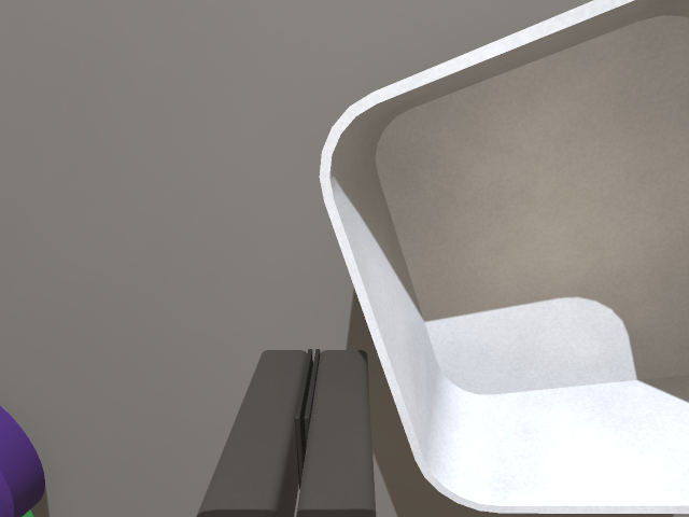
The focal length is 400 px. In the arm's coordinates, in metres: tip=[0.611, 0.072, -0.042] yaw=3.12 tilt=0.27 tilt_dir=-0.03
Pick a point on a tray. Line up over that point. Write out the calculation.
Tray: at (532, 260)
Going straight down, the gripper lands at: (347, 327)
Error right in the picture ≈ 0.053 m
Error up in the picture ≈ 0.029 m
Picture right, in the arm's axes = (cos(yaw), sin(yaw)) = (cos(3.12), sin(3.12)) = (-1.000, 0.022)
Picture up, in the arm's axes = (-sin(yaw), cos(yaw)) = (-0.022, -1.000)
Move = error right * picture right + error up * picture up = 0.053 * (-1.000, 0.022) + 0.029 * (-0.022, -1.000) = (-0.054, -0.028) m
Target = tip + move = (0.611, 0.072) + (-0.054, -0.028) = (0.557, 0.044) m
Length of the move = sqrt((-0.054)^2 + (-0.028)^2) = 0.061 m
Lined up to begin with (within 0.02 m)? 0.061 >= 0.02, so no
